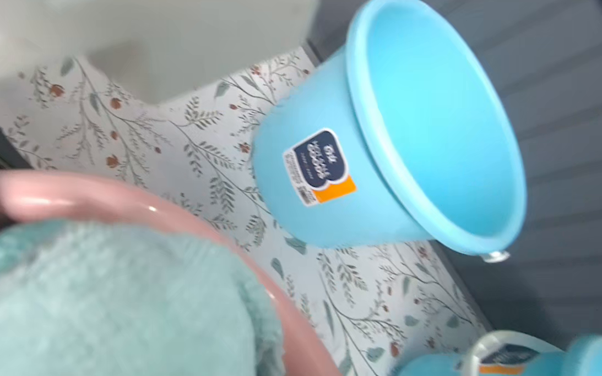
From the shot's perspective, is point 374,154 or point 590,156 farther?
point 590,156

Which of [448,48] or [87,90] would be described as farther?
[448,48]

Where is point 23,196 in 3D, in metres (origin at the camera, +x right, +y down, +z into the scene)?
(-0.067, 0.002, 0.078)

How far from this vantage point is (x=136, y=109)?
33.6 cm

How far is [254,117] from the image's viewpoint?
44.1cm

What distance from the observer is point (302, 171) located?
347 mm

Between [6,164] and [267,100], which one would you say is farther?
[267,100]

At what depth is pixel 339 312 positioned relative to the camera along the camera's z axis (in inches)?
17.86

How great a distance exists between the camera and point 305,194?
0.358m

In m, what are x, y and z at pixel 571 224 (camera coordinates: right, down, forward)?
(0.321, 0.037, 0.545)

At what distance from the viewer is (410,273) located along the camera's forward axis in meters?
0.562

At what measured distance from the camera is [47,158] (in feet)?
0.887

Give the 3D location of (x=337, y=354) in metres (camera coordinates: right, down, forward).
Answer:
(0.034, 0.165, 0.435)

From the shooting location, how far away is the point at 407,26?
372mm

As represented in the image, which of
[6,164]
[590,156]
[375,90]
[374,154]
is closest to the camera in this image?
[6,164]

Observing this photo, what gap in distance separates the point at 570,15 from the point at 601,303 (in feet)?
1.149

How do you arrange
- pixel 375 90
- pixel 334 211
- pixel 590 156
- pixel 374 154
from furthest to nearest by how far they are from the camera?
pixel 590 156 → pixel 375 90 → pixel 334 211 → pixel 374 154

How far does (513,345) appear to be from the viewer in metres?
0.448

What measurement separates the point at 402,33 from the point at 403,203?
17.5 centimetres

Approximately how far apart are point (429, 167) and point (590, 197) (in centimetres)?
21.1

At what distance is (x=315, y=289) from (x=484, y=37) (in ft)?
1.103

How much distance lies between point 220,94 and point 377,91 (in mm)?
175

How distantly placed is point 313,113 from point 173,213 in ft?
0.779
